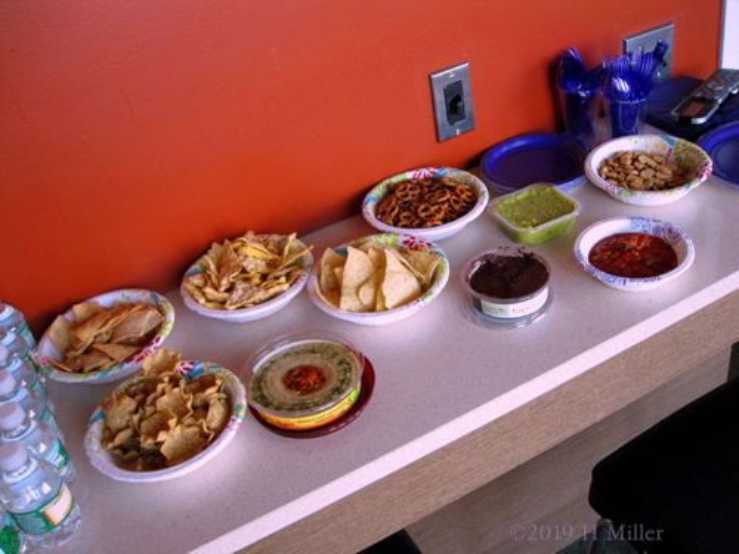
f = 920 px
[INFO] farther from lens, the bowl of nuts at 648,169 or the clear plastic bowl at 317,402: The bowl of nuts.
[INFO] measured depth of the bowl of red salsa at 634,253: 44.6 in.
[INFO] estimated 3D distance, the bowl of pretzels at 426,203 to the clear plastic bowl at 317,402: 14.5 in.
